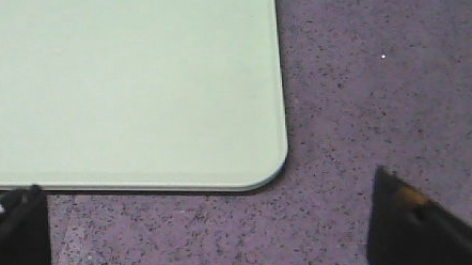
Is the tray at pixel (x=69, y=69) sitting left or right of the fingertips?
Left.

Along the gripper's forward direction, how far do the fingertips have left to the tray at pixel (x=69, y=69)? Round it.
31 cm.

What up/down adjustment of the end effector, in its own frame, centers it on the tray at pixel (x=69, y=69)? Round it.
Down 8 cm.

